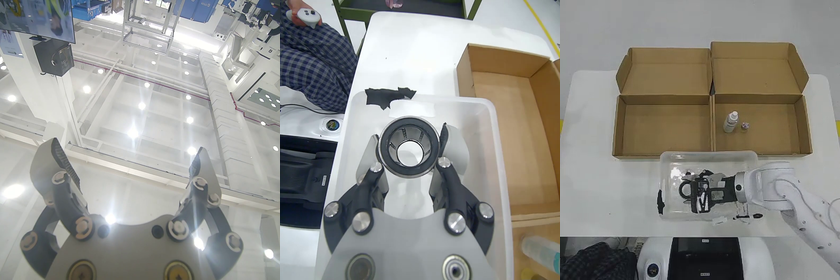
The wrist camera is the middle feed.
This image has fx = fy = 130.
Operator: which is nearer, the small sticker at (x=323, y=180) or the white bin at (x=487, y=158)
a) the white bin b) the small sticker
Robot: a)
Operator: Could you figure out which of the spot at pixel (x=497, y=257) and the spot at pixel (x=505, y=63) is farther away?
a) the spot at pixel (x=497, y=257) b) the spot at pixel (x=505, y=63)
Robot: b)
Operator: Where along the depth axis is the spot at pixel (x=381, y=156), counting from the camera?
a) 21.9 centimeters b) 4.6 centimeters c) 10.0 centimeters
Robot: c)
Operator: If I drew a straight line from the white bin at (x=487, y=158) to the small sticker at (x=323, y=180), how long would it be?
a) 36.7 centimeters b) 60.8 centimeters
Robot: b)
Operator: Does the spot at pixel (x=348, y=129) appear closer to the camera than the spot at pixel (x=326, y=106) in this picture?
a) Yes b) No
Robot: a)
